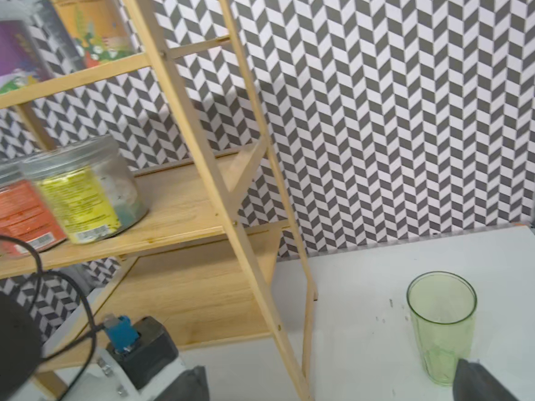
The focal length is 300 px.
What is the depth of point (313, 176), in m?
0.664
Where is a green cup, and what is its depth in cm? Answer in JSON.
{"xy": [441, 297], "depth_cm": 41.8}
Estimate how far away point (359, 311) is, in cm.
55.8
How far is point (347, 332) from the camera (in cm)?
52.9
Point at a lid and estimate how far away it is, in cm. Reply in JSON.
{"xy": [57, 161], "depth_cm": 28.1}
